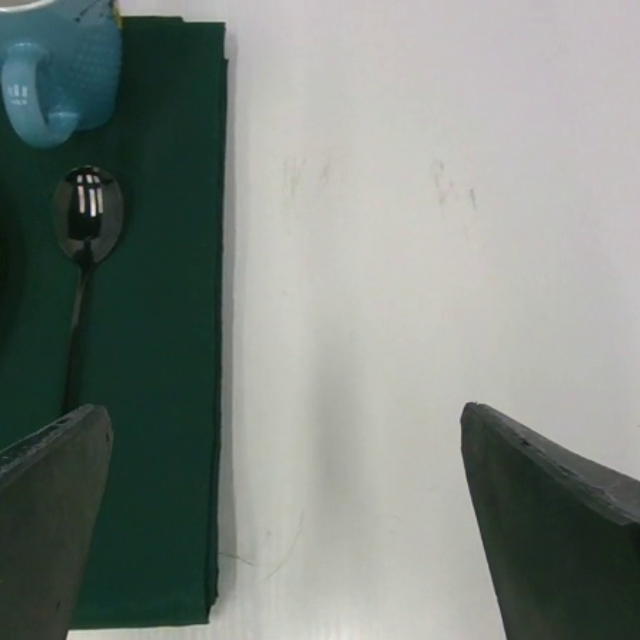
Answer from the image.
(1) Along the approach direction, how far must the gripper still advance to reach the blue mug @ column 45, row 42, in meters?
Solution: around 0.213 m
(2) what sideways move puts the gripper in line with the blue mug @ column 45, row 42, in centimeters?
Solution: left: 11.4 cm
